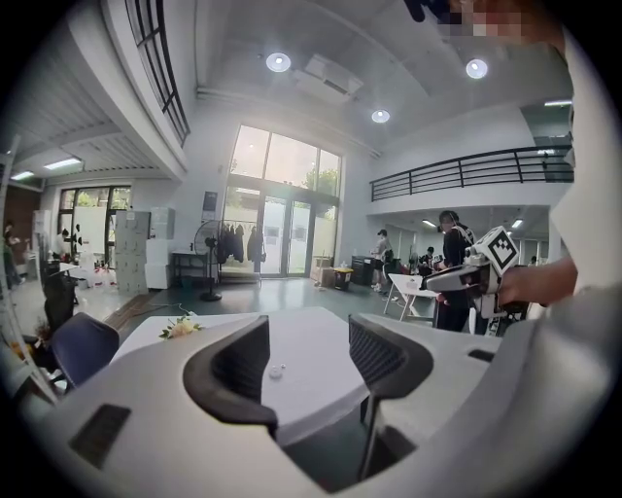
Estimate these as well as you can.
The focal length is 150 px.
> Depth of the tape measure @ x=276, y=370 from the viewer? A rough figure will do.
The camera is 0.5 m from the tape measure @ x=276, y=370.
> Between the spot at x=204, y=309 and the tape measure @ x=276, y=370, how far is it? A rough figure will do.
approx 2.3 m
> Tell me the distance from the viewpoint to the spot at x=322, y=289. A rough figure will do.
Somewhere near 3.8 m.
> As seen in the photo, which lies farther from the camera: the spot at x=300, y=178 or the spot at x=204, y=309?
That would be the spot at x=300, y=178.
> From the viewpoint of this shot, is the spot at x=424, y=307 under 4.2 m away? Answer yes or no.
Yes.
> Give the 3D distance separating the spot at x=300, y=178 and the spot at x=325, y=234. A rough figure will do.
roughly 2.1 m
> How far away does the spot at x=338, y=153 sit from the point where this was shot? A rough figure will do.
Its depth is about 5.0 m.
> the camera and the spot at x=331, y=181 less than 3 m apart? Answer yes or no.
No.
